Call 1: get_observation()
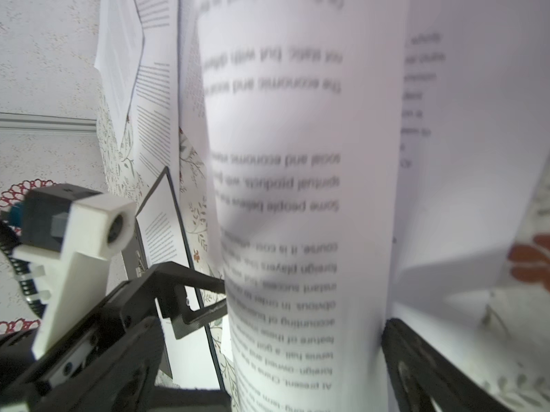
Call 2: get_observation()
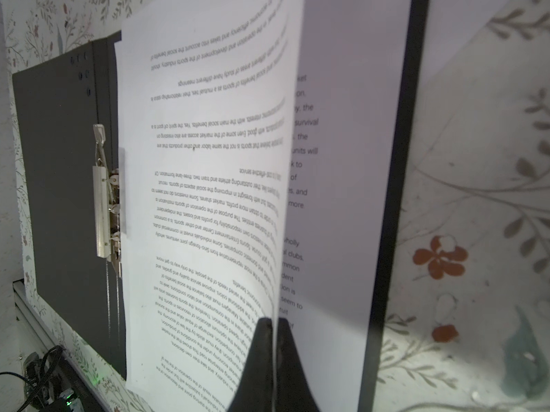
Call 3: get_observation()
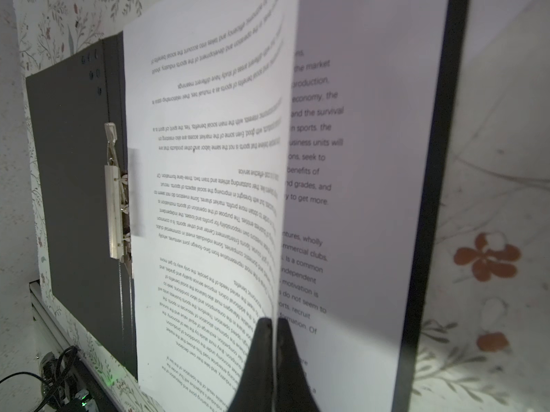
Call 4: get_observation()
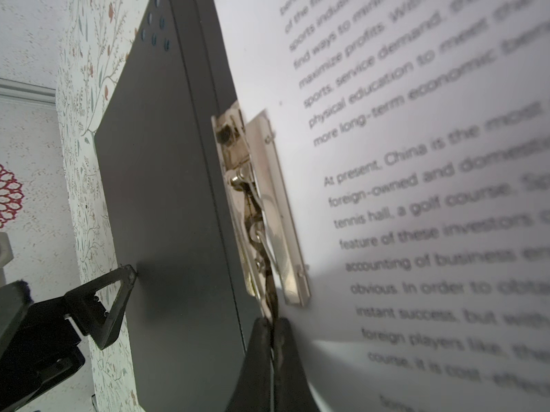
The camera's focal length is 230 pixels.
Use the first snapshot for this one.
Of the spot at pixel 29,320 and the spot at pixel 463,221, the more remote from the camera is the spot at pixel 29,320.
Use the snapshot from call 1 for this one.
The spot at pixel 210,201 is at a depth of 233 millimeters.
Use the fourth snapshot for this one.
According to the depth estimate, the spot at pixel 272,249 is 97 millimeters from the camera.
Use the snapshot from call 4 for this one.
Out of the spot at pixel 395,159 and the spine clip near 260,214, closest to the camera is the spot at pixel 395,159.
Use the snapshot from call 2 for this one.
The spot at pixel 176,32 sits 146 millimeters from the camera.
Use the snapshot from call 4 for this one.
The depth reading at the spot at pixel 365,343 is 76 millimeters.
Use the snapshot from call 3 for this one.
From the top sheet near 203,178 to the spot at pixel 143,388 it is 223 millimeters.
